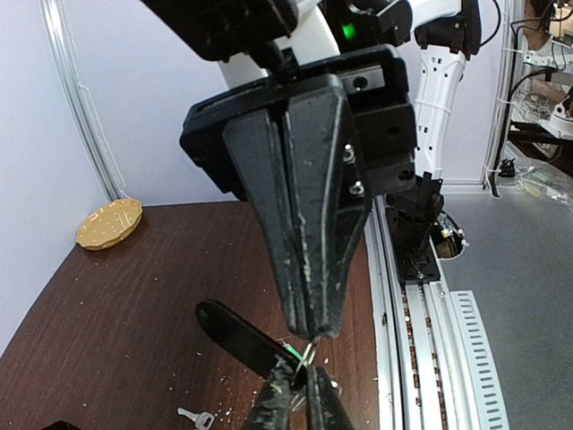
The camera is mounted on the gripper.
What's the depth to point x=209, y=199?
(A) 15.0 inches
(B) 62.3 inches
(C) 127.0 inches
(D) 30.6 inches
(D) 30.6 inches
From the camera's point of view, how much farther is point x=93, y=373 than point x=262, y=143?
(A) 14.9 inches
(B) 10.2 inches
(B) 10.2 inches
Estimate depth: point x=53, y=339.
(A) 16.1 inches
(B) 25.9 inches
(A) 16.1 inches
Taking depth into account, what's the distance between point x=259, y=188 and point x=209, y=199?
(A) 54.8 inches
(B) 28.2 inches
(B) 28.2 inches
